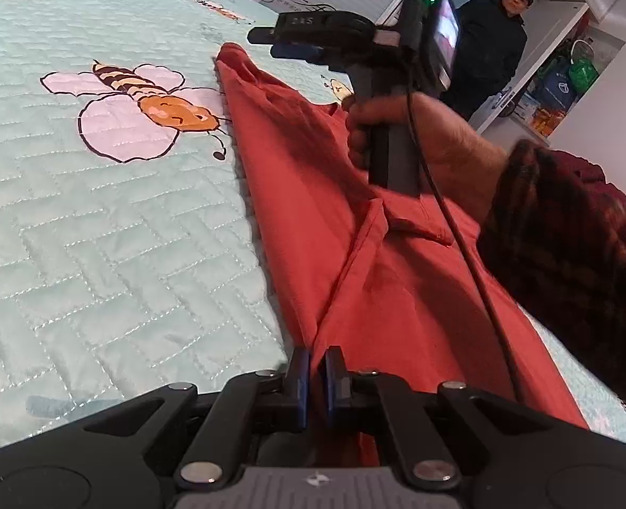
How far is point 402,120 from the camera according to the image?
271 millimetres

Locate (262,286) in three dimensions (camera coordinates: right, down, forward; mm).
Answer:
(-24, 15, 184)

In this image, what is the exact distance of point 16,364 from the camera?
89 millimetres

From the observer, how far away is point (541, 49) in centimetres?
211.7

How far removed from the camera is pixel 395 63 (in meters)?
0.266

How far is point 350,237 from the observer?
0.248m

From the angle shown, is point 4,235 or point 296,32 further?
point 296,32

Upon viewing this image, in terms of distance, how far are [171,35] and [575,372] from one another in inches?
24.69

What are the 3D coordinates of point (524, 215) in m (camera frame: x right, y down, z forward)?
(0.136, -0.026, 0.227)

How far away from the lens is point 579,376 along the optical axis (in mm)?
384

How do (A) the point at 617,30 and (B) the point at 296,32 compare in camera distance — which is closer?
(B) the point at 296,32

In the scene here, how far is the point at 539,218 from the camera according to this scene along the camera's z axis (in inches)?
8.76

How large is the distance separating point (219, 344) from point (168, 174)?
106 millimetres

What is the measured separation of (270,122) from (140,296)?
0.697 feet

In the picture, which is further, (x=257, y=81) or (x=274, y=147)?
(x=257, y=81)

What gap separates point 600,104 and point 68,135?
112.34 inches

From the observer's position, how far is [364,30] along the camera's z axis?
0.845 feet

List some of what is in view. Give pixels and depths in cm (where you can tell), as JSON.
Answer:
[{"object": "big bee drawing", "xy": [138, 108], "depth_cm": 23.2}, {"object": "light green quilt", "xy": [32, 220], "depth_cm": 12.6}, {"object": "black cable", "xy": [473, 272]}, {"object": "red cloth", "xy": [324, 198], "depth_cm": 26.5}]
